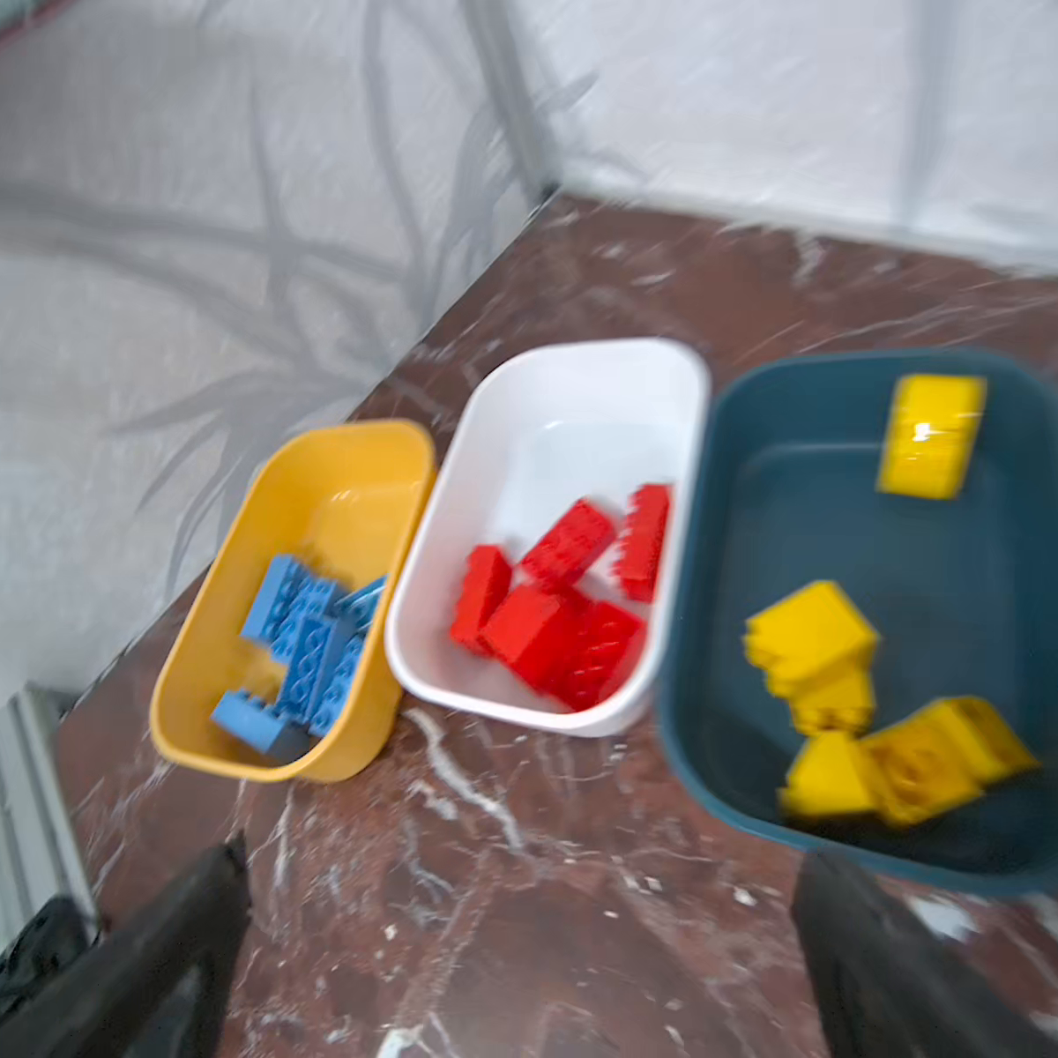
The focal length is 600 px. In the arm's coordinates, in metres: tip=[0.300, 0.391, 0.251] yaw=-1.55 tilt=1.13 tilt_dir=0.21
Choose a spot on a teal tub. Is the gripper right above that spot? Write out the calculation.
Teal tub: pixel (705, 549)
Going straight down, the gripper lands at: (700, 949)
Error right in the image ≈ 0.042 m
Error up in the image ≈ 0.173 m
Image right, in the arm's axes = (cos(yaw), sin(yaw)) = (cos(-1.55), sin(-1.55)) = (0.021, -1.000)
Image up, in the arm's axes = (-sin(yaw), cos(yaw)) = (1.000, 0.021)
Move = error right · image right + error up · image up = 0.042 · (0.021, -1.000) + 0.173 · (1.000, 0.021) = (0.174, -0.038) m
New position = tip + move = (0.300, 0.391) + (0.174, -0.038) = (0.474, 0.353) m
Distance to move = √(0.174² + (-0.038)²) = 0.178 m
Lined up (within 0.02 m)? 0.178 ≥ 0.02, so no
